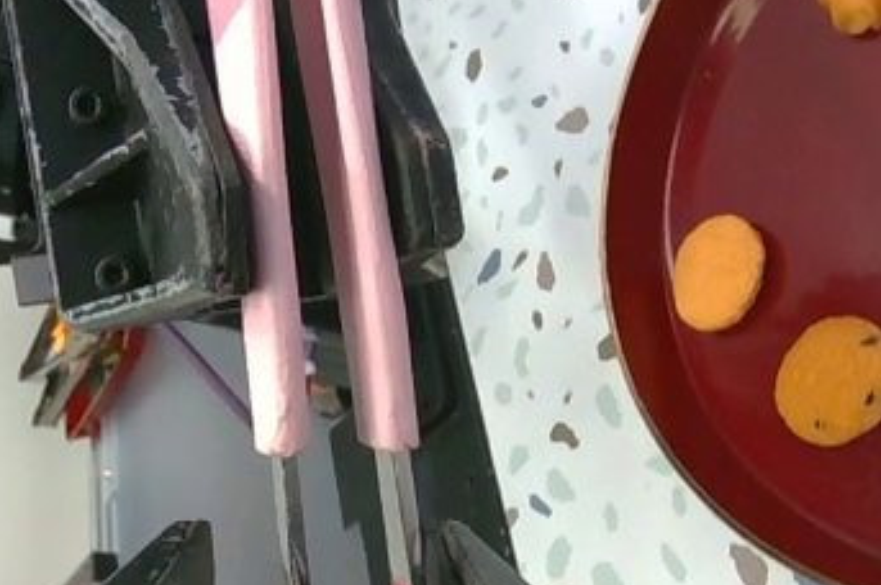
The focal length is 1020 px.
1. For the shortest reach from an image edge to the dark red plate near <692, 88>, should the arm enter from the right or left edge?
right
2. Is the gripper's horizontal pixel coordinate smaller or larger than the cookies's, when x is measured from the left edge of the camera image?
smaller
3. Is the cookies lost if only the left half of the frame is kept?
yes
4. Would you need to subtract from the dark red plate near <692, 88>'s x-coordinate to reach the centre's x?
yes
